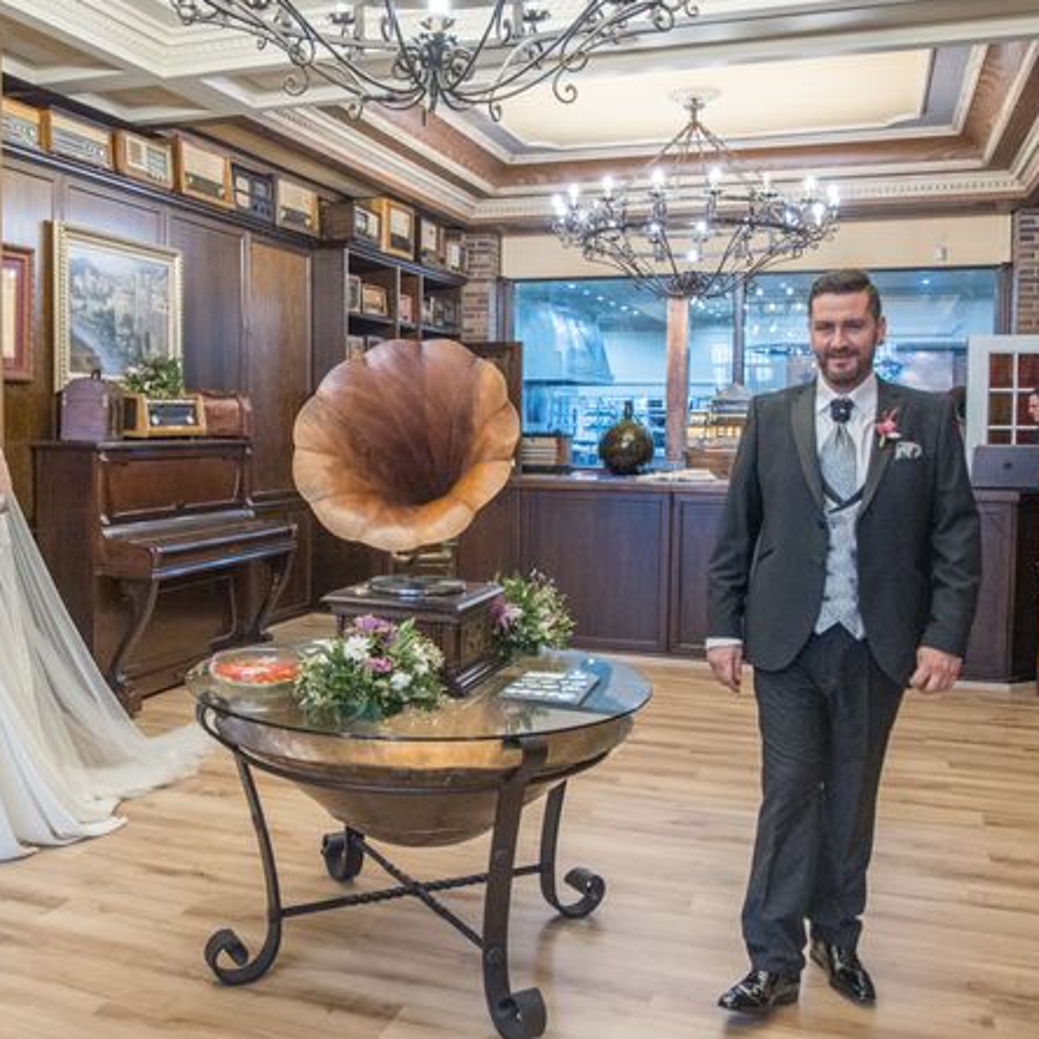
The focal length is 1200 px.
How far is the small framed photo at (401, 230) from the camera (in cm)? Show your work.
Edges: (398, 203), (400, 257)
Real size ~ 36.4 cm
Size in pixels = sqrt((400 - 398)**2 + (257 - 203)**2) = 54 px
Depth = focal length * real size / size in pixels = 1200 * 36.4 / 54 = 808.9 cm
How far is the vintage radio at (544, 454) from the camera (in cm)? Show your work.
Edges: (518, 452), (571, 452)
Real size ~ 35.2 cm
Size in pixels = 571 - 518 = 53 px
Depth = focal length * real size / size in pixels = 1200 * 35.2 / 53 = 797.0 cm
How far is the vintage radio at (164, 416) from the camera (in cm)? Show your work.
Edges: (124, 417), (206, 417)
Real size ~ 36.7 cm
Size in pixels = 206 - 124 = 82 px
Depth = focal length * real size / size in pixels = 1200 * 36.7 / 82 = 537.1 cm
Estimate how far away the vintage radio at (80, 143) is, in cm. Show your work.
Edges: (46, 128), (113, 151)
Real size ~ 31.4 cm
Size in pixels = sqrt((113 - 46)**2 + (151 - 128)**2) = 71 px
Depth = focal length * real size / size in pixels = 1200 * 31.4 / 71 = 530.7 cm
